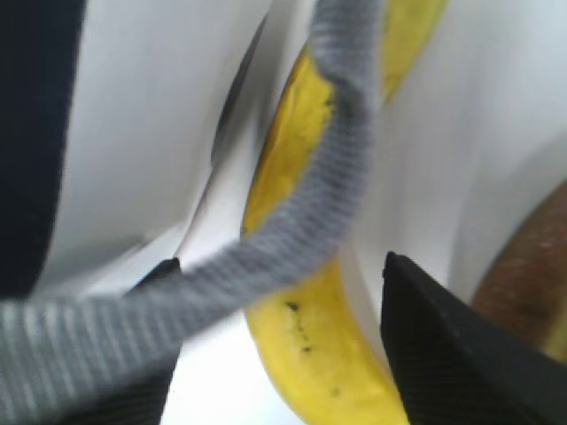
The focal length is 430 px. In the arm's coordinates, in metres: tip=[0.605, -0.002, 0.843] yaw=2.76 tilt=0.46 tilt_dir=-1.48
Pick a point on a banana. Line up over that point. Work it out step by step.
Banana: at (309, 354)
Spot straight below the gripper: (309, 255)
Error right in the image ≈ 0.004 m
Error up in the image ≈ -0.030 m
Image right, in the arm's axes = (cos(yaw), sin(yaw)) = (cos(2.76), sin(2.76)) = (-0.928, 0.372)
Image up, in the arm's axes = (-sin(yaw), cos(yaw)) = (-0.372, -0.928)
Move = error right × image right + error up × image up = 0.004 × (-0.928, 0.372) + (-0.030) × (-0.372, -0.928) = (0.007, 0.029) m
Target = tip + move = (0.605, -0.002) + (0.007, 0.029) = (0.612, 0.027) m
Length of the move = √(0.007² + 0.029²) = 0.030 m
Lined up already (within 0.02 m)? 0.030 ≥ 0.02, so no
